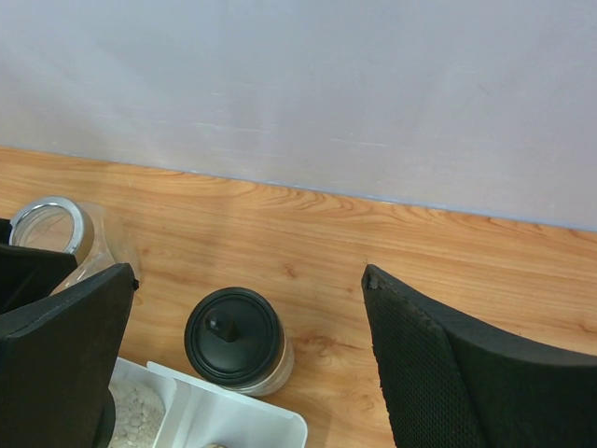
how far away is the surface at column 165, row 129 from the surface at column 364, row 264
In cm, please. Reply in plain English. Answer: They're about 22.5 centimeters apart.
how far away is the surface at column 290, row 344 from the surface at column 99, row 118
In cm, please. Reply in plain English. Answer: They're about 28.0 centimeters apart.
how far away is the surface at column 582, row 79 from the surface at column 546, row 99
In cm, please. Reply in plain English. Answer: They're about 2.0 centimeters apart.
